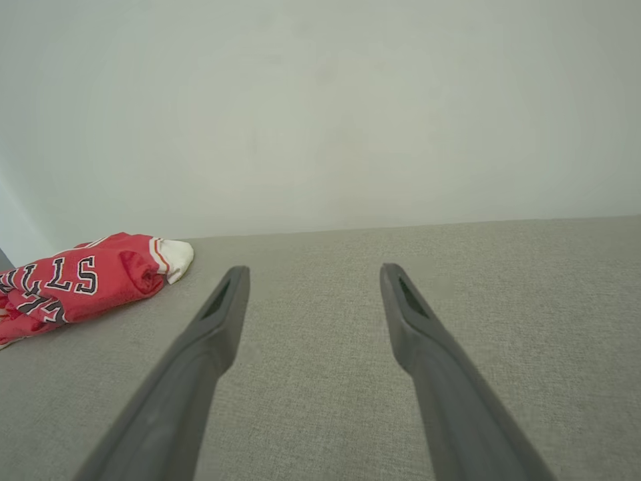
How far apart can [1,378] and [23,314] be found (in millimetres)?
72

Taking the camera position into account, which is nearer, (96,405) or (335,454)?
(335,454)

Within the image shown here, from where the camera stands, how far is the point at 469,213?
1.913 feet

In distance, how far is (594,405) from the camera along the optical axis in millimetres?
183

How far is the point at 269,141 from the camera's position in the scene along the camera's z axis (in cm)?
63.7

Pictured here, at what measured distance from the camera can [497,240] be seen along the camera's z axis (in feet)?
1.173

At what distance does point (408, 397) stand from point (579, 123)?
0.497m

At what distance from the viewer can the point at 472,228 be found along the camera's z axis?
1.307 ft

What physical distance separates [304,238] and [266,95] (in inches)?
11.75

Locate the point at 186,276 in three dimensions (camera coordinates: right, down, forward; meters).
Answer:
(-0.177, 0.047, 0.435)

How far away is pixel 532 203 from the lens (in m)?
0.543

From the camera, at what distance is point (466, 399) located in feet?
0.211

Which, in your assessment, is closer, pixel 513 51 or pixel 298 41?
pixel 513 51

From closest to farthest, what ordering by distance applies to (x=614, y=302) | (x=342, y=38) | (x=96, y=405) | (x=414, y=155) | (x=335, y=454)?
1. (x=335, y=454)
2. (x=614, y=302)
3. (x=96, y=405)
4. (x=342, y=38)
5. (x=414, y=155)

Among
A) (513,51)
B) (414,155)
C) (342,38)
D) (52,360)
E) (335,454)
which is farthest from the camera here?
(414,155)

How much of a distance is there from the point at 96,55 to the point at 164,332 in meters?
0.662

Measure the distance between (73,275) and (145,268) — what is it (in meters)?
0.086

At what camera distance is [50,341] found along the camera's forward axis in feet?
1.244

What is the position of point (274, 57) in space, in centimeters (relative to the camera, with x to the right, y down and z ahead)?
(-8.0, -31.5, 55.9)

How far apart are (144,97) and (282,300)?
0.598m

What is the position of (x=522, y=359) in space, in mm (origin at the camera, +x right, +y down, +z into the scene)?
(136, 80, 218)

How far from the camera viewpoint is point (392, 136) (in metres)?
0.562

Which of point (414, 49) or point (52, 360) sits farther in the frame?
point (414, 49)
